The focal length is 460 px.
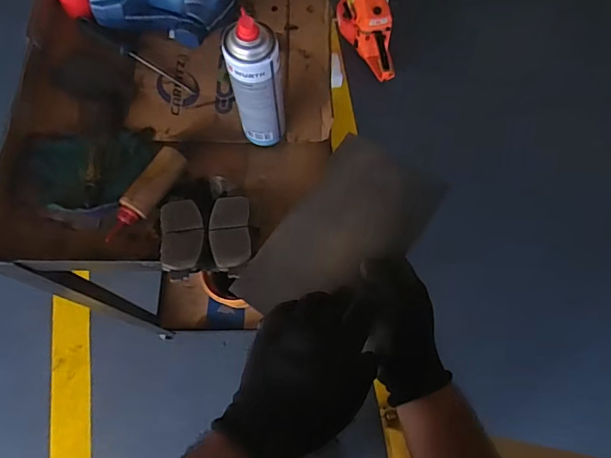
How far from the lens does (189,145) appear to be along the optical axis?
2.388 ft

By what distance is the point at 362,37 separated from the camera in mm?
1828

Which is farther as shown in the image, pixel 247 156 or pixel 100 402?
pixel 100 402

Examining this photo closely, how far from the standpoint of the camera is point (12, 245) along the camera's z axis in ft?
2.097

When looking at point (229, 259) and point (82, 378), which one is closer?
point (229, 259)

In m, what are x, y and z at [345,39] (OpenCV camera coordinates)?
(0.170, -0.790, 1.891)

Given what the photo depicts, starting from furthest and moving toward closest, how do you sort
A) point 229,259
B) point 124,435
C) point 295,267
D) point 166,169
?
point 124,435, point 166,169, point 229,259, point 295,267

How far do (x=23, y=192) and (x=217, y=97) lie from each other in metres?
0.312

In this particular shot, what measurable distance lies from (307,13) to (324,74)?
139 mm

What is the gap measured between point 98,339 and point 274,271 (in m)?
1.137

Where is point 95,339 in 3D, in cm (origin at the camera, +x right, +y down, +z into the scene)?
(-63.0, 33.5, 142.7)

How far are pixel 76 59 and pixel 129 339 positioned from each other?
3.010ft

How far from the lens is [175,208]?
2.193 feet

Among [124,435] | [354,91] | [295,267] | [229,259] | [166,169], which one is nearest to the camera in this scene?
[295,267]

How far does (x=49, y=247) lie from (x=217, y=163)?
25.9cm

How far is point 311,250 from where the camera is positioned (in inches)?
19.71

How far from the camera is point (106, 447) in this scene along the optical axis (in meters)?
1.361

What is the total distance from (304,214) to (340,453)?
0.984 metres

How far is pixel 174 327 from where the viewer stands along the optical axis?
1.433 metres

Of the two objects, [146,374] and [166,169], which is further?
[146,374]

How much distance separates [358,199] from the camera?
0.504 meters

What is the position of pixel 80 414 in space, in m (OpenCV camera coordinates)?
(-0.652, 0.541, 1.381)

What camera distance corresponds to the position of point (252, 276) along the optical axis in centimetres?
49.7
